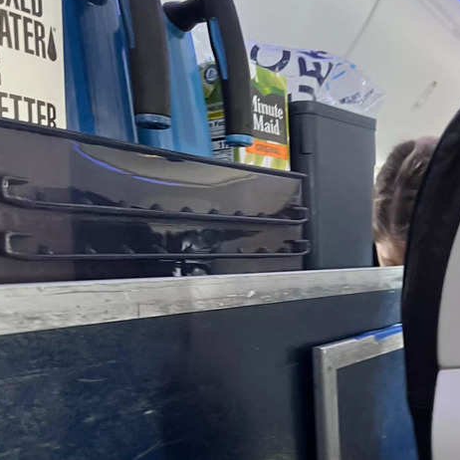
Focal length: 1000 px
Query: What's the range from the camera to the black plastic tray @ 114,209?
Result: 87.1 cm
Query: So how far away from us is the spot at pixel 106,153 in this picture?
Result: 87.7 cm
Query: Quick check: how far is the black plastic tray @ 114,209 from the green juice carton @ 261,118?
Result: 30.0 cm
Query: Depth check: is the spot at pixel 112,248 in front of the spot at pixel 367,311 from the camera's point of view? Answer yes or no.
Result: Yes
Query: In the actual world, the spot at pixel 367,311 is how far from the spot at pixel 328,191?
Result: 15.5 cm
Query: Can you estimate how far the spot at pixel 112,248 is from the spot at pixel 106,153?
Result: 8.3 cm
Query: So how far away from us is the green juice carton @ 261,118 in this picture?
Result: 112.2 cm
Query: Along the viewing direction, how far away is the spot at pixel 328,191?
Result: 118.2 cm
